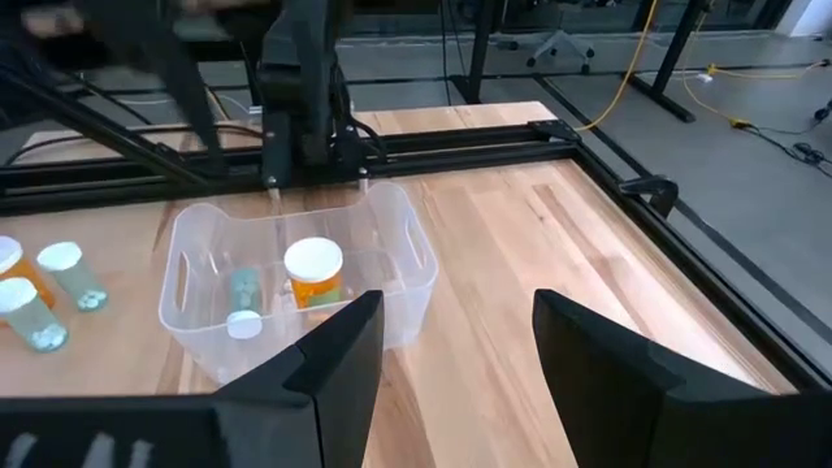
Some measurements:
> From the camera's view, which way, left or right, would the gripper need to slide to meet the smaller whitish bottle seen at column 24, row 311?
left
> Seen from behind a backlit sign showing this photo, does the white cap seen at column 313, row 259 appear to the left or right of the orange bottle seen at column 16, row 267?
left
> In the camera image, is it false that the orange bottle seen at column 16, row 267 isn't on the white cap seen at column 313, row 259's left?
yes
